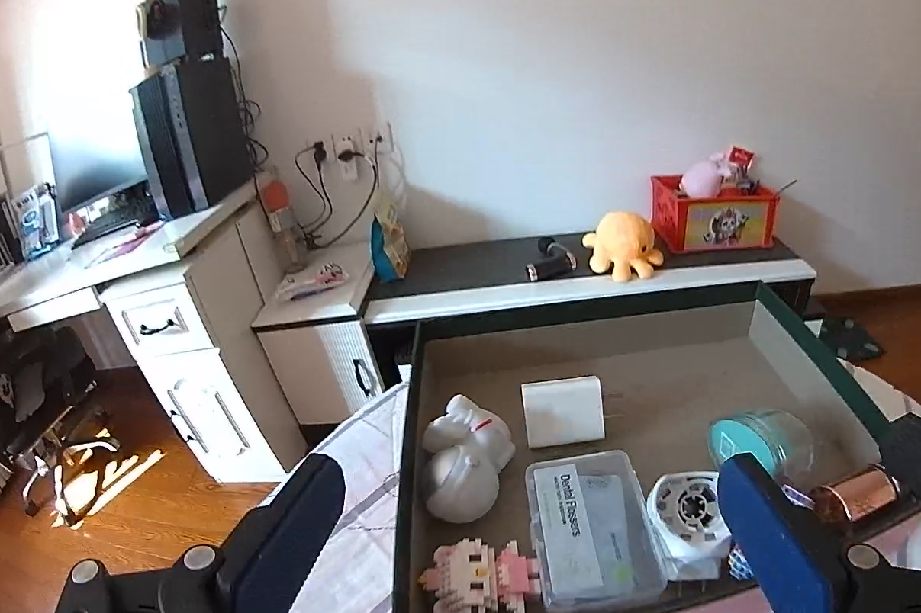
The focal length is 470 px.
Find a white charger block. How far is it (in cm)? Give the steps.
Position in the image: (563, 410)
Edge pixels: (524, 417), (602, 407)
Size in pixels = √((602 - 524)² + (417 - 407)²) = 79 px
Real size ≈ 5.0 cm
Distance = focal length · real size / size in pixels = 470 · 5.0 / 79 = 29.7 cm
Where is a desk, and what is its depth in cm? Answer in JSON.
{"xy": [156, 272], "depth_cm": 76.3}
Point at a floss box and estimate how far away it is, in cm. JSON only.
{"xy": [596, 527], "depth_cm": 21.5}
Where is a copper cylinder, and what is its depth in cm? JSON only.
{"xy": [857, 489], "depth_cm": 19.3}
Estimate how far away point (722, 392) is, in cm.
33.2
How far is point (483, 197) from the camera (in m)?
1.315
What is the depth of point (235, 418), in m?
0.988
